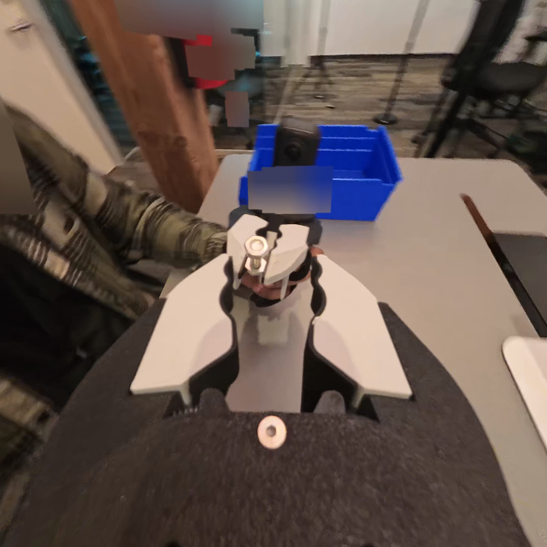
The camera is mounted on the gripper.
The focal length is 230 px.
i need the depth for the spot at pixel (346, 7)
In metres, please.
Approximately 3.375 m.
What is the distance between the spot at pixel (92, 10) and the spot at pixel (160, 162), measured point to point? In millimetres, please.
Approximately 321 mm.
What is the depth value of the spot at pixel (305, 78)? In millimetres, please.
Approximately 3378 mm.
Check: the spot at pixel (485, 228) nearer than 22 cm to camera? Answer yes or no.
No.
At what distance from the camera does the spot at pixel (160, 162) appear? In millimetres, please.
Approximately 734 mm.
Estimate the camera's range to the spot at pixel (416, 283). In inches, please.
Approximately 15.3 in.
